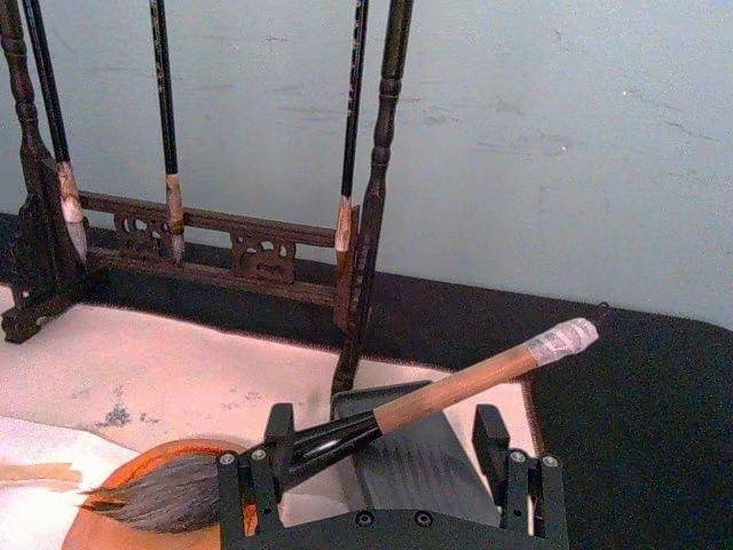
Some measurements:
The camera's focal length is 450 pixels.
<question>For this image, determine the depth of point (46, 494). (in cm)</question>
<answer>That's 23.7cm.</answer>
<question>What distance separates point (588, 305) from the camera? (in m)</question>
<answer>That's 0.466m.</answer>
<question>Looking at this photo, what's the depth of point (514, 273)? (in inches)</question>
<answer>It's about 18.8in away.</answer>
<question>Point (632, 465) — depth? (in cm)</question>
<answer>Maybe 29.0cm.</answer>
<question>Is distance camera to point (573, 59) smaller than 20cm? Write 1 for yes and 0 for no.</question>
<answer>0</answer>
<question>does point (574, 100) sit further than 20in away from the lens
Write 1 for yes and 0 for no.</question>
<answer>0</answer>
